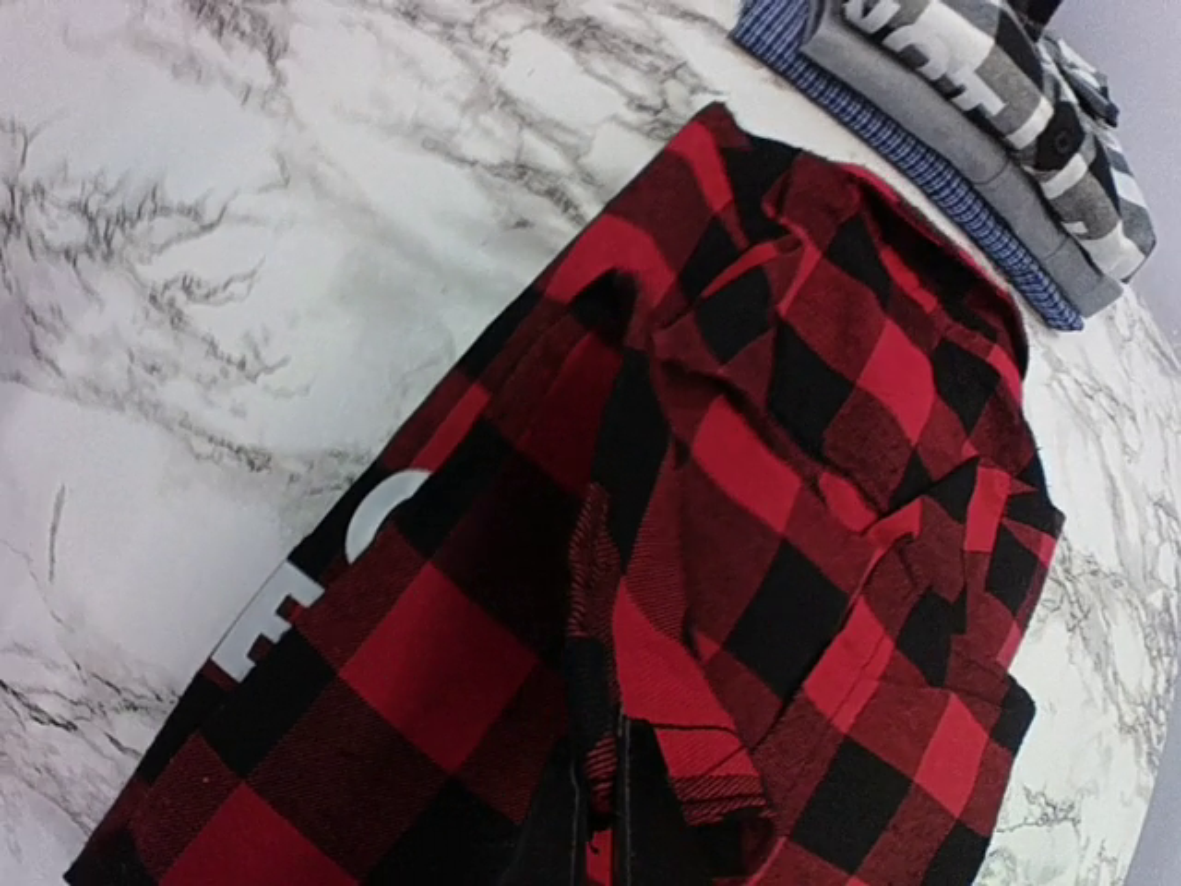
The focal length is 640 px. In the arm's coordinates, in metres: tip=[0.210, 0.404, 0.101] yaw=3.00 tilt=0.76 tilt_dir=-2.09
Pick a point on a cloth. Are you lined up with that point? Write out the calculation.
Cloth: at (674, 499)
Where the gripper would land, going straight down: (497, 699)
Offset right in the picture ≈ 0.046 m
Offset up in the picture ≈ 0.052 m
Picture right, in the arm's axes = (cos(yaw), sin(yaw)) = (cos(3.00), sin(3.00)) = (-0.990, 0.141)
Picture up, in the arm's axes = (-sin(yaw), cos(yaw)) = (-0.141, -0.990)
Move = offset right × picture right + offset up × picture up = 0.046 × (-0.990, 0.141) + 0.052 × (-0.141, -0.990) = (-0.053, -0.045) m
Goal = tip + move = (0.210, 0.404) + (-0.053, -0.045) = (0.157, 0.359) m
Length of the move = √((-0.053)² + (-0.045)²) = 0.070 m
Lined up (within 0.02 m)? 0.070 ≥ 0.02, so no
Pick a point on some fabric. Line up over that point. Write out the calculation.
Fabric: at (1002, 74)
Where the gripper would land, going straight down: (497, 699)
Offset right in the picture ≈ 0.229 m
Offset up in the picture ≈ 0.256 m
Picture right, in the arm's axes = (cos(yaw), sin(yaw)) = (cos(3.00), sin(3.00)) = (-0.990, 0.141)
Picture up, in the arm's axes = (-sin(yaw), cos(yaw)) = (-0.141, -0.990)
Move = offset right × picture right + offset up × picture up = 0.229 × (-0.990, 0.141) + 0.256 × (-0.141, -0.990) = (-0.263, -0.221) m
Goal = tip + move = (0.210, 0.404) + (-0.263, -0.221) = (-0.053, 0.183) m
Length of the move = √((-0.263)² + (-0.221)²) = 0.344 m
Lined up before the move (within 0.02 m)? 0.344 ≥ 0.02, so no
